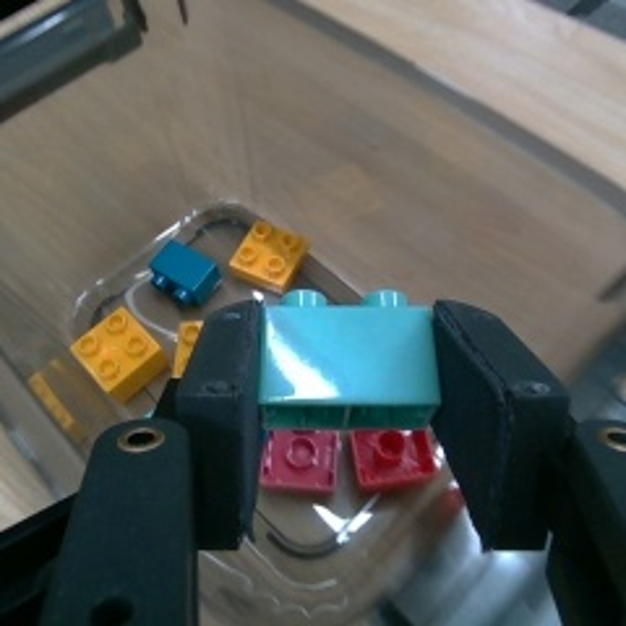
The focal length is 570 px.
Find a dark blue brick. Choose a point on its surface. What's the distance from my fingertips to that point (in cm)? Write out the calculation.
Where the fingertips would meet: pixel (346, 345), depth ≈ 11.2 cm
Dark blue brick: pixel (183, 269), depth ≈ 29.0 cm
Ahead = object depth - fingertip depth = 29.0 - 11.2 = 17.8 cm
Right of the fingertips ≈ -6.9 cm
Down from the fingertips ≈ -2.8 cm
Total distance = √(ahead² + right² + down²) = √(17.8² + (-6.9)² + (-2.8)²) = 19.3 cm
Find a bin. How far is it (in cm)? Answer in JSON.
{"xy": [609, 220], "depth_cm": 15.7}
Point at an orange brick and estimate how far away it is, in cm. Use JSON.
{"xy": [118, 350], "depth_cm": 26.1}
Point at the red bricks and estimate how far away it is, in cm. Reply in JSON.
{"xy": [392, 462], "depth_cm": 23.1}
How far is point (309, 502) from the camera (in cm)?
24.6
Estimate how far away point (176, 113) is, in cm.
27.9
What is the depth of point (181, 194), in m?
0.322
